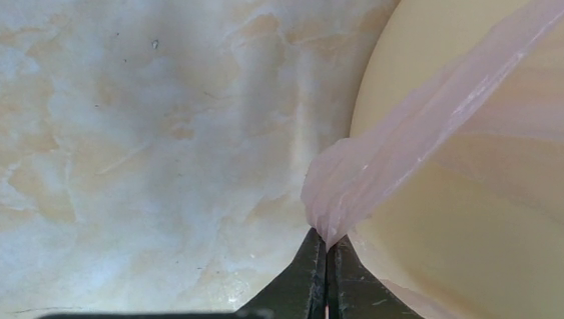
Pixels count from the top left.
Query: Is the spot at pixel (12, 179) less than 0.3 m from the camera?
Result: yes
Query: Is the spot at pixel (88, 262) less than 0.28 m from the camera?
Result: yes
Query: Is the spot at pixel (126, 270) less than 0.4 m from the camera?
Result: yes
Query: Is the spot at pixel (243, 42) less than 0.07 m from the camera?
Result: no
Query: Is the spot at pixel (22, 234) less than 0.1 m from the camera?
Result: no
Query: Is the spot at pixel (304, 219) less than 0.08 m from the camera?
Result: no
